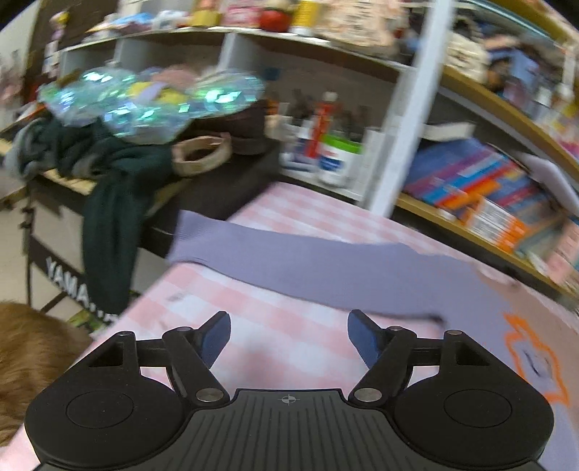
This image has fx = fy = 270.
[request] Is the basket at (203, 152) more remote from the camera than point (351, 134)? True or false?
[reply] false
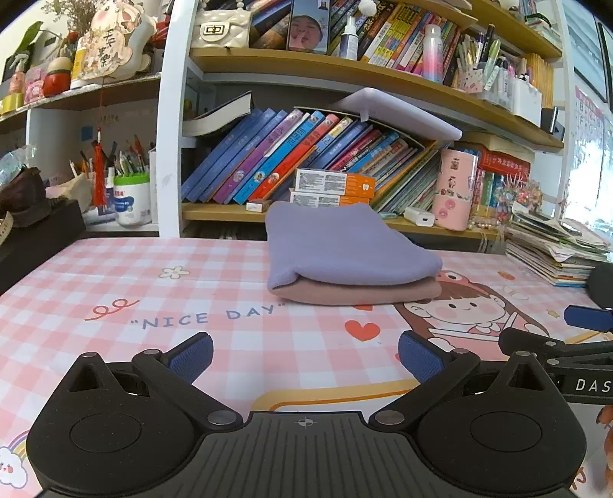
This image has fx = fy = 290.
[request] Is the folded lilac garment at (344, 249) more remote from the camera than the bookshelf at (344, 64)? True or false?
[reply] false
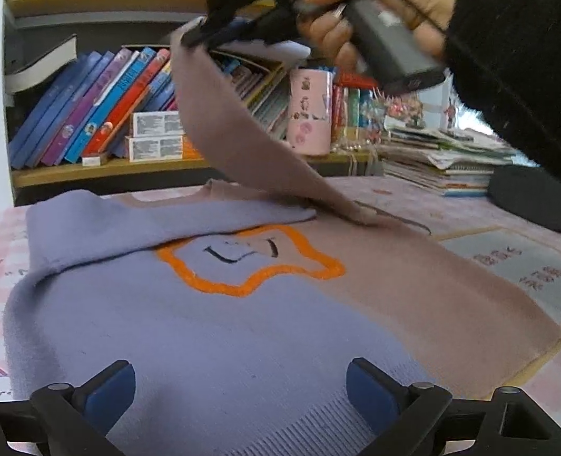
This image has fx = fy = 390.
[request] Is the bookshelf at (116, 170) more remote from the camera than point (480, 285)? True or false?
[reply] true
